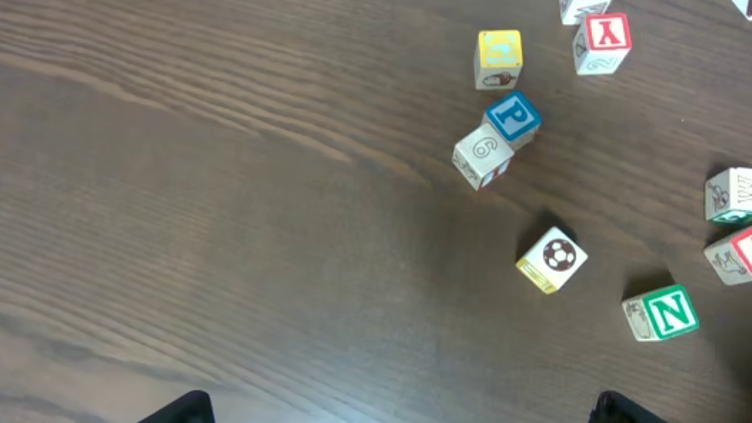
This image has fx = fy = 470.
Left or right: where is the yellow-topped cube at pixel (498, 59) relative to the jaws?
Right!
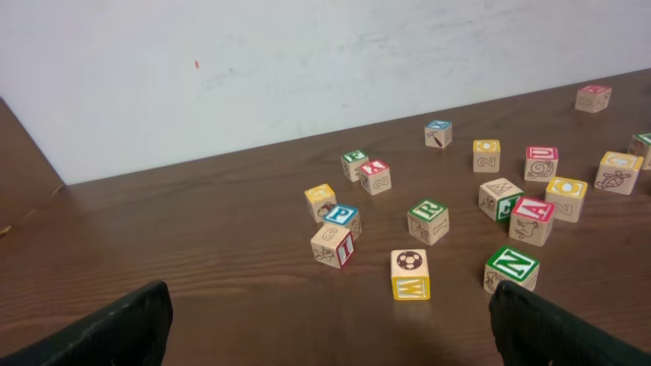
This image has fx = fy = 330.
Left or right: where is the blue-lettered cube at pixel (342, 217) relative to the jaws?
Right!
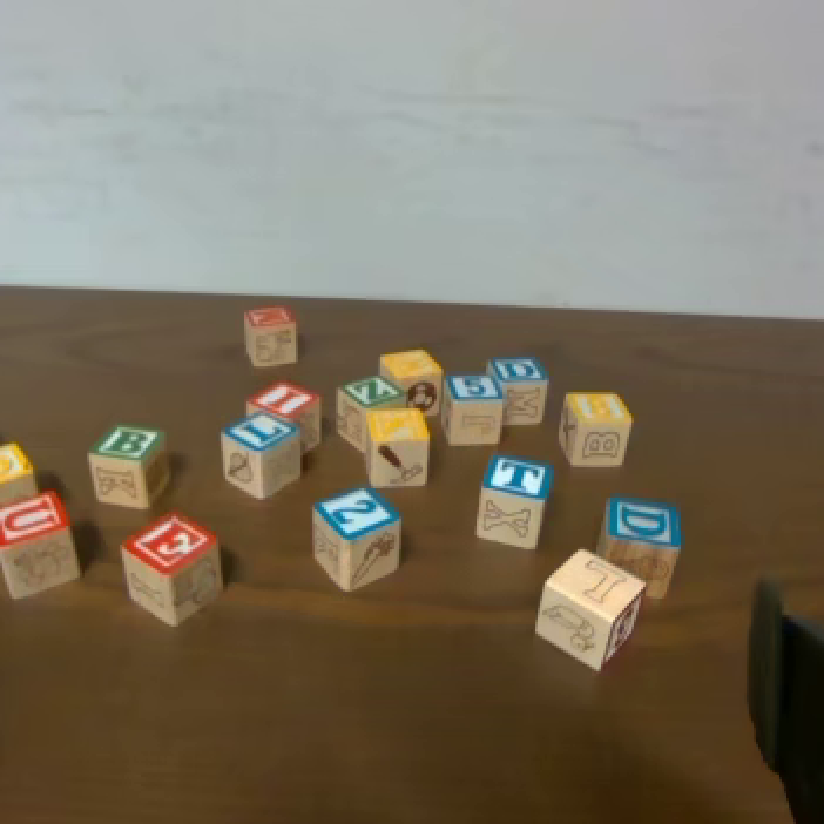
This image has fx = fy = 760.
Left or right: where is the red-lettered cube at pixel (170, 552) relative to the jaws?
Left!
